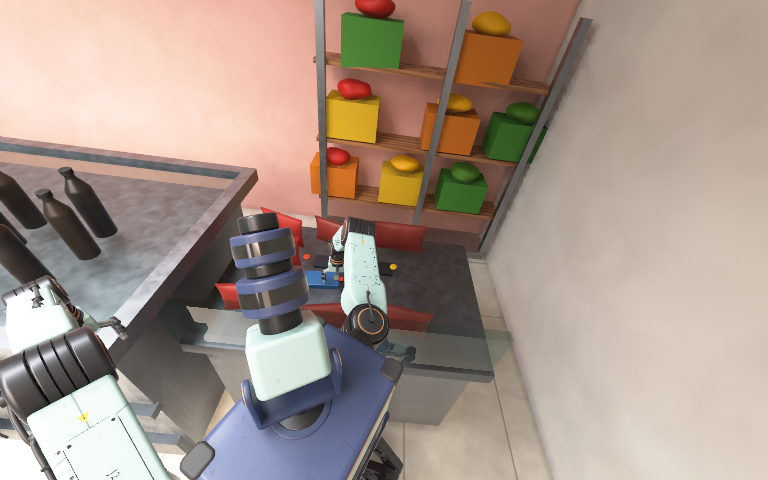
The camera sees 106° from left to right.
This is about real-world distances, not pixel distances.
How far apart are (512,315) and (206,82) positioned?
2.91 m

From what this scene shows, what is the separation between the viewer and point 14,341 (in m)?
0.40

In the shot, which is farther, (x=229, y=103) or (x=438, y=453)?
(x=229, y=103)

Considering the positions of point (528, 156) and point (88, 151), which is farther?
point (528, 156)

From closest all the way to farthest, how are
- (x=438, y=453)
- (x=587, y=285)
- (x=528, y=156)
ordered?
(x=587, y=285), (x=438, y=453), (x=528, y=156)

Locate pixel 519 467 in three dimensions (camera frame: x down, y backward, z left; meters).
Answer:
(1.223, -1.568, -0.728)

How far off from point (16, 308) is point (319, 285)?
3.051 feet

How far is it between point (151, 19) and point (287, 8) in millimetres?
951

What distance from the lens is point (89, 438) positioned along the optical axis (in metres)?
0.36

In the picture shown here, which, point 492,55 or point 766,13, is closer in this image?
point 766,13

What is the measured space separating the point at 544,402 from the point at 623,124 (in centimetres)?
153.1

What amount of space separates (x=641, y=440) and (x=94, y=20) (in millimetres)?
3829

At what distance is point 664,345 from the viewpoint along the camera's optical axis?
1061 mm

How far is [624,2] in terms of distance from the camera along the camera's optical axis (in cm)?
144.8

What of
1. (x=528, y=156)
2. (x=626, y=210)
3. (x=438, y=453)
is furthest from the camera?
(x=528, y=156)

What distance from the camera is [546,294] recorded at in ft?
5.89

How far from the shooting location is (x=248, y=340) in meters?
0.39

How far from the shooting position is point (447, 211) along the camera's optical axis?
2.49 metres

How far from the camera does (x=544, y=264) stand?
1.85 meters

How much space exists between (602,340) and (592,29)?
1.70 meters

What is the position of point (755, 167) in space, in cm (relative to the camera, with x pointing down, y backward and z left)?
(-21.4, -86.2, -109.9)

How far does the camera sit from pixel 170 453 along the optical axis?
1.44m

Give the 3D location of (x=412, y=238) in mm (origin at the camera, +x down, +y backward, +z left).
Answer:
(-8, -1477, -144)
